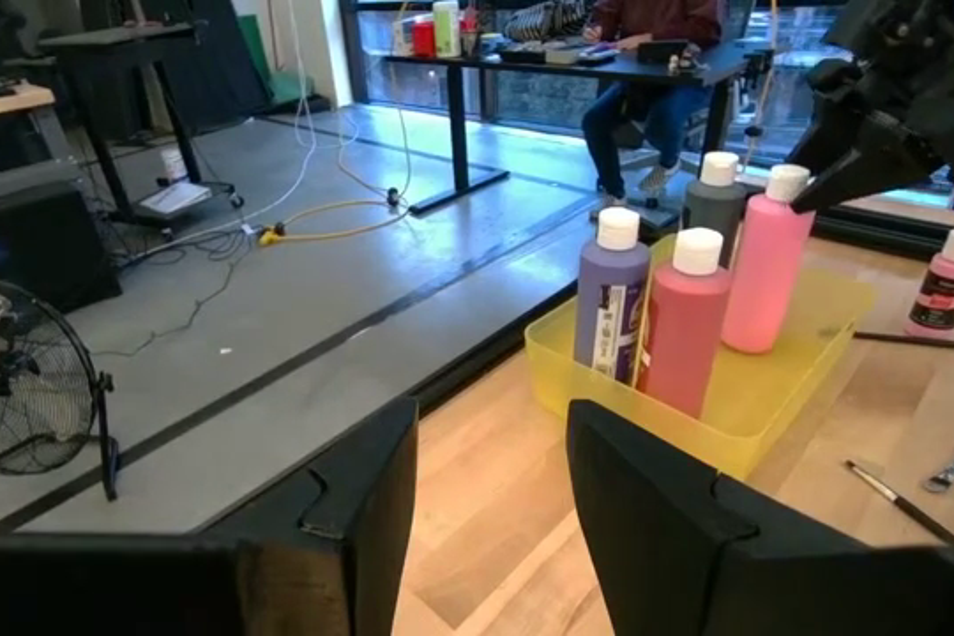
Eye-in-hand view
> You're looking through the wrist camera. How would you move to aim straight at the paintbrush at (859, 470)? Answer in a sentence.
To line the gripper up with the paintbrush at (859, 470), it should move 28.5 cm right and 17.7 cm down.
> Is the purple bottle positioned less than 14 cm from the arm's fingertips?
No
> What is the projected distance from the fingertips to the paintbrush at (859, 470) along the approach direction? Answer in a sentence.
To be level with the paintbrush at (859, 470), the gripper must still advance 24.3 cm.
